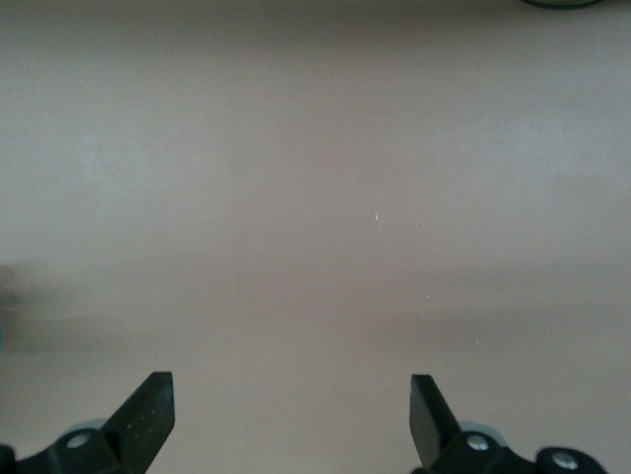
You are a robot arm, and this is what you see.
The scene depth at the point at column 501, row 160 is 22.4 inches.
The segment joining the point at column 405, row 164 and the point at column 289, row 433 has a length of 16.8 inches.
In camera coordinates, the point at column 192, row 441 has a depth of 23.4 inches.
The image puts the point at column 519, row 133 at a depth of 22.3 inches.
